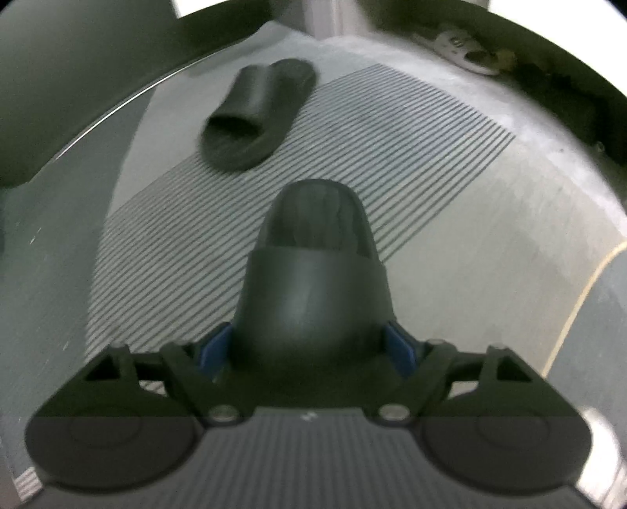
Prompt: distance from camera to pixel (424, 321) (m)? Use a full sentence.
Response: From the lens, pixel (424, 321) is about 0.241 m away.

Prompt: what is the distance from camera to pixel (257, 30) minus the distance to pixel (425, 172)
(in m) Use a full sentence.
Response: The difference in camera distance, pixel (257, 30) minus pixel (425, 172), is 0.276 m.

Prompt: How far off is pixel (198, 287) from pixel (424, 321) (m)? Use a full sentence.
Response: Pixel (424, 321) and pixel (198, 287) are 0.215 m apart.

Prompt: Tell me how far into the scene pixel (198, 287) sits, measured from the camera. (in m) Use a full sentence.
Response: Relative to the camera, pixel (198, 287) sits at a depth of 0.271 m.

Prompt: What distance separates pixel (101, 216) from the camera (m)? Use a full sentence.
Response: The picture puts pixel (101, 216) at a depth of 0.333 m.

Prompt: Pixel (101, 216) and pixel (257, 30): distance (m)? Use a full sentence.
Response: The distance from pixel (101, 216) to pixel (257, 30) is 0.643 m.

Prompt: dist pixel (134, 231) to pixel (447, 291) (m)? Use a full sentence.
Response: Between pixel (134, 231) and pixel (447, 291), the distance is 0.358 m.

